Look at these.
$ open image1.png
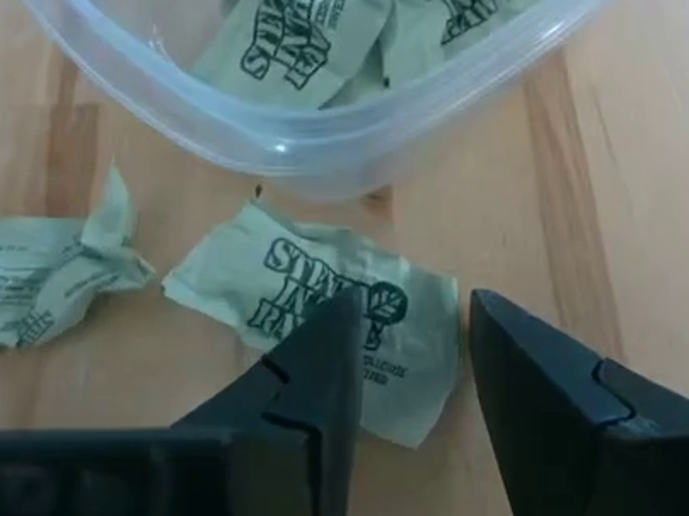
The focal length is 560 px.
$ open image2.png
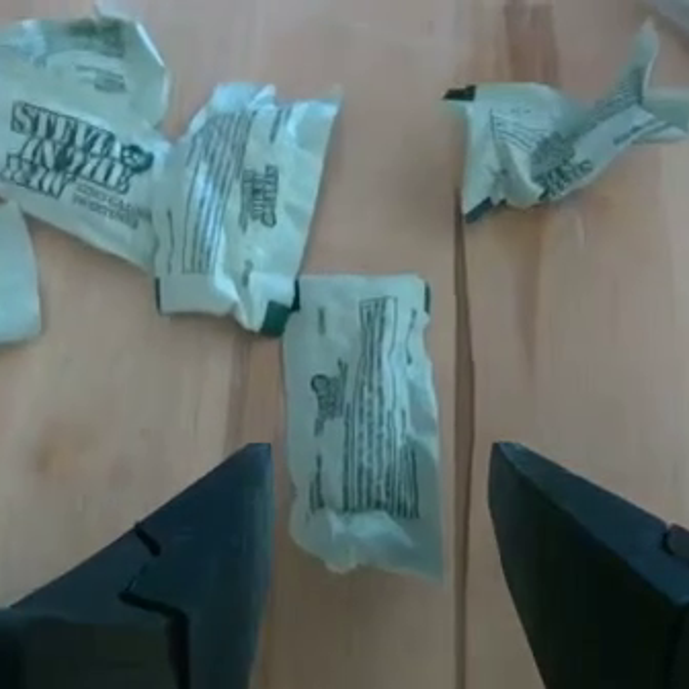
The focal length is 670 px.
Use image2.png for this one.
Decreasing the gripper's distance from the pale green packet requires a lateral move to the right.
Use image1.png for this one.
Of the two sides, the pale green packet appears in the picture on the left.
